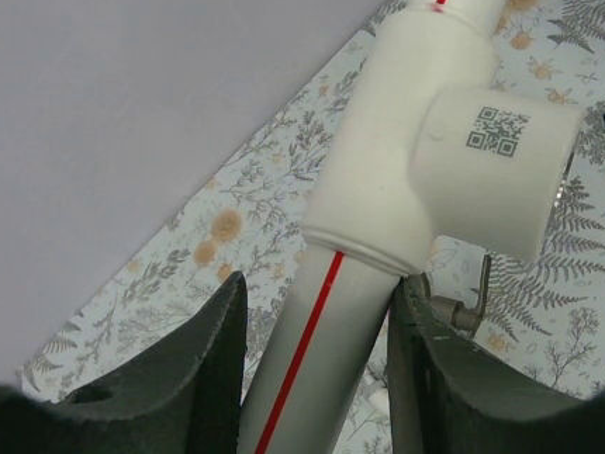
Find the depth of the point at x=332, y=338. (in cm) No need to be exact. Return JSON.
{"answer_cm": 13}

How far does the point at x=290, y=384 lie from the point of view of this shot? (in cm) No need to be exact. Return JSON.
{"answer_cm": 13}

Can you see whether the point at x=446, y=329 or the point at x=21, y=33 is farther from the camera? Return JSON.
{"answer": "point at x=21, y=33"}

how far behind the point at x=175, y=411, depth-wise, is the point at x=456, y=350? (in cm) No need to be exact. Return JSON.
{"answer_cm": 3}

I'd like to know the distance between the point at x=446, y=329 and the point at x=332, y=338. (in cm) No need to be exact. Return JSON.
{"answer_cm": 3}

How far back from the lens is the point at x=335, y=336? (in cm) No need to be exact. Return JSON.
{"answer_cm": 13}

